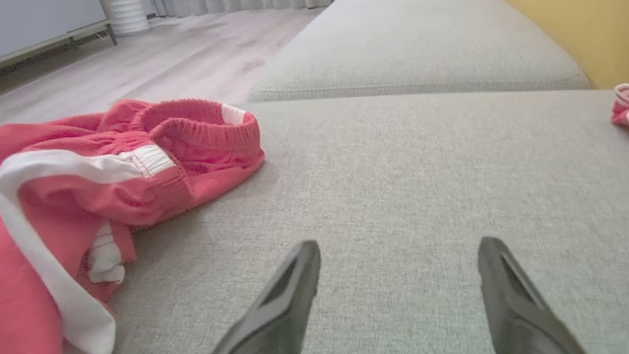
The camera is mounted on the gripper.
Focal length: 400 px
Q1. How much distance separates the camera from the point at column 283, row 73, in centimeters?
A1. 68.9

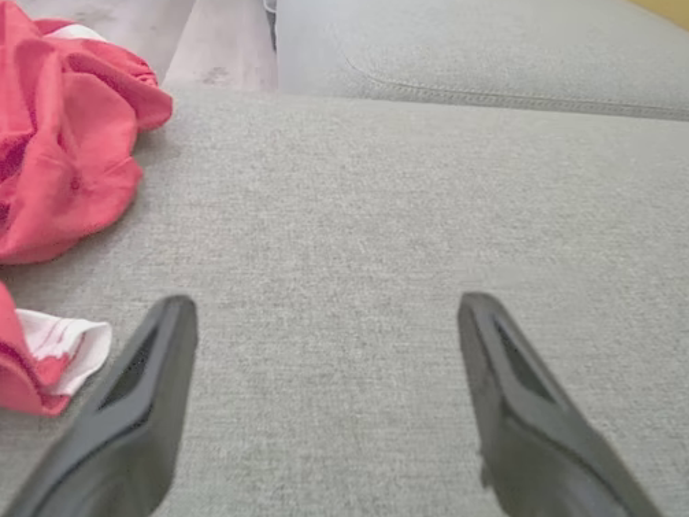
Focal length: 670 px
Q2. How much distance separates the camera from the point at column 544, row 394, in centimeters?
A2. 8.5

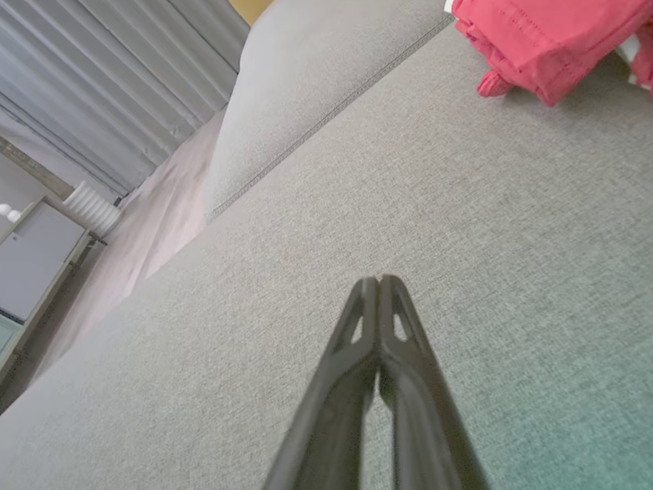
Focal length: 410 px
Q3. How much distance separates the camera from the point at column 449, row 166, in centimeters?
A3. 22.2

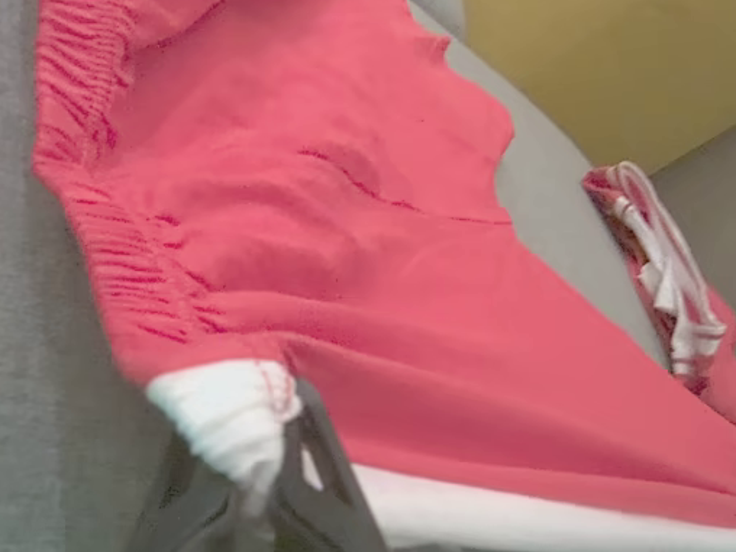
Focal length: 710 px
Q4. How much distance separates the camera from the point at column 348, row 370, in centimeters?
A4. 16.3

